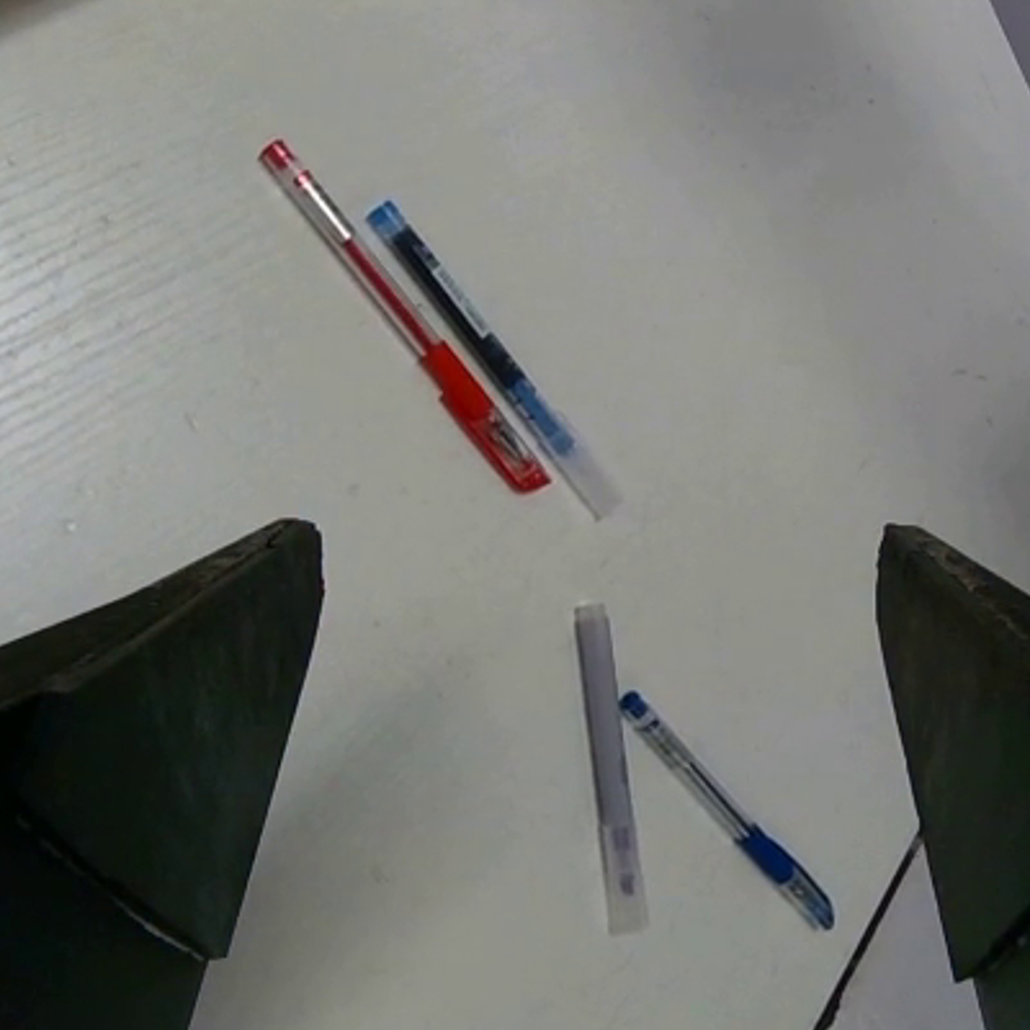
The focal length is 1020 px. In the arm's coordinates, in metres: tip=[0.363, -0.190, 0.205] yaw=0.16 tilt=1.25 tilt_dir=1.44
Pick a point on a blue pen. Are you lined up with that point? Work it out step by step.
Blue pen: pixel (766, 853)
Where the gripper would land if it went straight down: (182, 619)
Offset right in the picture ≈ 0.242 m
Offset up in the picture ≈ -0.084 m
Picture right, in the arm's axes = (cos(yaw), sin(yaw)) = (cos(0.16), sin(0.16)) = (0.987, 0.159)
Picture up, in the arm's axes = (-sin(yaw), cos(yaw)) = (-0.159, 0.987)
Move = offset right · picture right + offset up · picture up = 0.242 · (0.987, 0.159) + (-0.084) · (-0.159, 0.987) = (0.252, -0.044) m
Target = tip + move = (0.363, -0.190) + (0.252, -0.044) = (0.615, -0.234) m
Distance to move = √(0.252² + (-0.044)²) = 0.256 m
Lined up (within 0.02 m)? 0.256 ≥ 0.02, so no
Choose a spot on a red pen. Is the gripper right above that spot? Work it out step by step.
Red pen: pixel (469, 402)
Where the gripper would land if it went straight down: (182, 619)
Offset right in the picture ≈ 0.087 m
Offset up in the picture ≈ 0.080 m
Picture right, in the arm's axes = (cos(yaw), sin(yaw)) = (cos(0.16), sin(0.16)) = (0.987, 0.159)
Picture up, in the arm's axes = (-sin(yaw), cos(yaw)) = (-0.159, 0.987)
Move = offset right · picture right + offset up · picture up = 0.087 · (0.987, 0.159) + 0.080 · (-0.159, 0.987) = (0.073, 0.093) m
Target = tip + move = (0.363, -0.190) + (0.073, 0.093) = (0.436, -0.097) m
Distance to move = √(0.073² + 0.093²) = 0.118 m
Lined up (within 0.02 m)? 0.118 ≥ 0.02, so no
